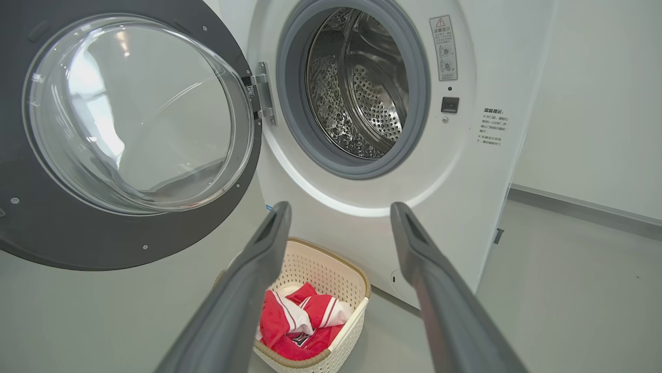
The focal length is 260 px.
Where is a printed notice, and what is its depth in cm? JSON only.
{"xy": [493, 128], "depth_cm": 31.3}
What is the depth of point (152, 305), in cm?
64.7
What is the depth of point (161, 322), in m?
0.601
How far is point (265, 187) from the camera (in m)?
0.689
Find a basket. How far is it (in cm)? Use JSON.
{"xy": [313, 266], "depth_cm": 59.2}
